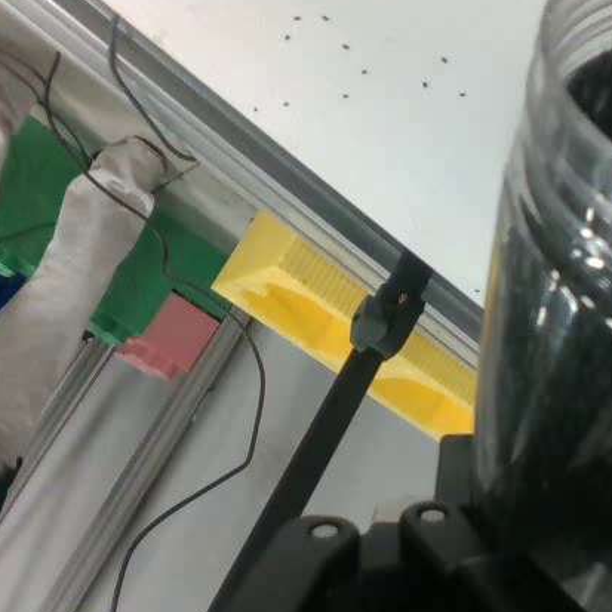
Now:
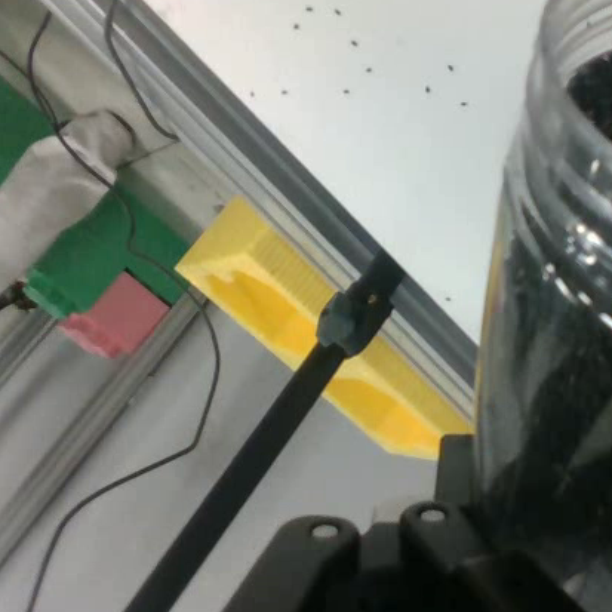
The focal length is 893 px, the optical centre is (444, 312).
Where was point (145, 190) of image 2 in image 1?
[184, 210]
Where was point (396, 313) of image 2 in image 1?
[431, 308]
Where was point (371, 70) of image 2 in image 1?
[366, 72]
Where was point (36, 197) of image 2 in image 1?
[78, 230]
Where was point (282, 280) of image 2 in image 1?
[315, 288]
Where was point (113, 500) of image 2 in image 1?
[187, 516]
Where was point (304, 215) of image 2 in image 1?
[328, 221]
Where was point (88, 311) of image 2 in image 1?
[141, 336]
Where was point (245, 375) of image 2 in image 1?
[299, 381]
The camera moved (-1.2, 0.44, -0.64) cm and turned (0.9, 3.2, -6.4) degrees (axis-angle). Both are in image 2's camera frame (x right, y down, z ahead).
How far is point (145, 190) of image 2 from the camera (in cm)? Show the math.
Match in image 1: (184, 210)
Lens distortion: small
With the camera's turn undone = (184, 210) rotated by (-0.9, -3.2, 6.4) degrees = (142, 191)
Parallax in x = 142 - 145 = -3 px, too small to triangulate
Depth by eye ≈ 211.4 cm
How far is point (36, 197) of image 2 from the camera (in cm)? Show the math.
Match in image 1: (78, 230)
Lens distortion: small
With the camera's turn undone = (78, 230) rotated by (-0.9, -3.2, 6.4) degrees = (30, 198)
Parallax in x = 30 - 36 = -6 px, too small to triangulate
Depth by eye ≈ 178.2 cm
